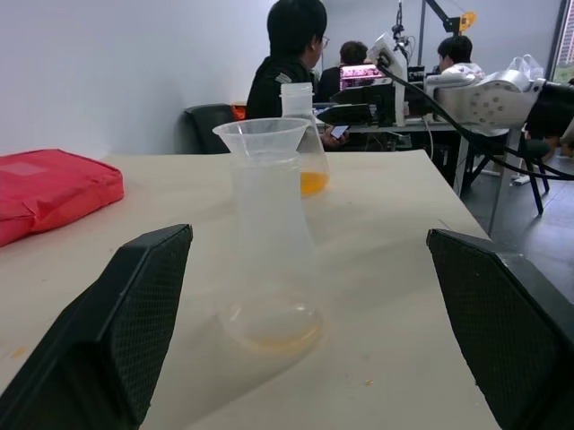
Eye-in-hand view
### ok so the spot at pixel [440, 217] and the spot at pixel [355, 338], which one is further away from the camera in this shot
Looks like the spot at pixel [440, 217].

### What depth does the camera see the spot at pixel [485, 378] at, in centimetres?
Depth: 7.4 cm.

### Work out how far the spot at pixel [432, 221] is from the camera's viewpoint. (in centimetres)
About 42.3 cm.

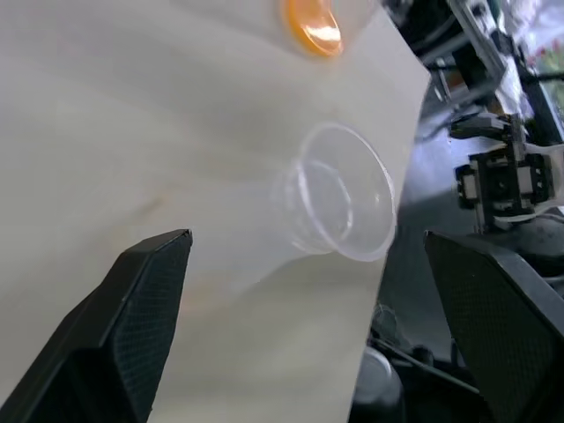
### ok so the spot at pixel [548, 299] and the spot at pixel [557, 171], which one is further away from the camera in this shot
Looks like the spot at pixel [557, 171].

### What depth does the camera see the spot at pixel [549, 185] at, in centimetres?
Depth: 25.0 cm.

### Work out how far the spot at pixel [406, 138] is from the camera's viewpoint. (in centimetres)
About 47.3 cm.

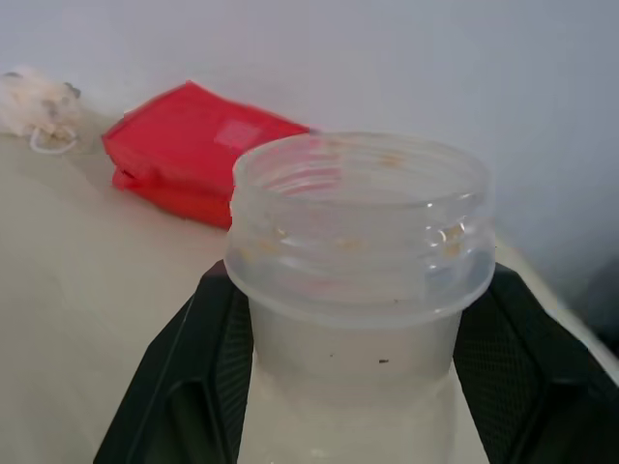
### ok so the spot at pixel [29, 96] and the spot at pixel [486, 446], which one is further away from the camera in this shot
Looks like the spot at pixel [29, 96].

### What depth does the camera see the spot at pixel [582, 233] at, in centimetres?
Depth: 82.5 cm.

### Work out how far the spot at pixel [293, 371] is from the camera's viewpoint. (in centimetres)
About 7.5 cm.

